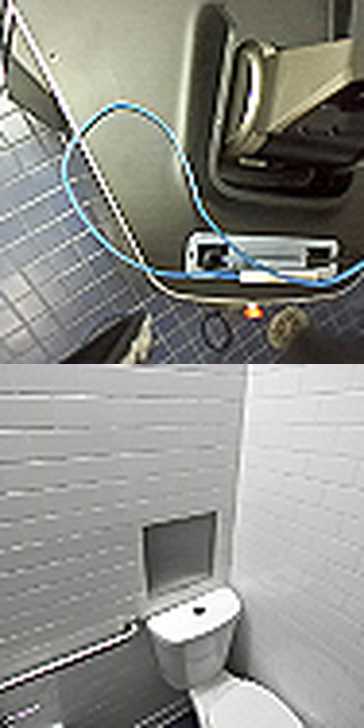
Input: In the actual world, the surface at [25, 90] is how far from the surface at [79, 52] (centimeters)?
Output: 9.2
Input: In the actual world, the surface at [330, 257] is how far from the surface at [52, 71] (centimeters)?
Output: 42.6
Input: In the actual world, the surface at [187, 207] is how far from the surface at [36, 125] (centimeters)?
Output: 38.8
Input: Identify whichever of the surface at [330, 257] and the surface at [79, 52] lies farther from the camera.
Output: surface at [330, 257]
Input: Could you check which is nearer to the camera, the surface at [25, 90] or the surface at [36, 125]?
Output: surface at [25, 90]
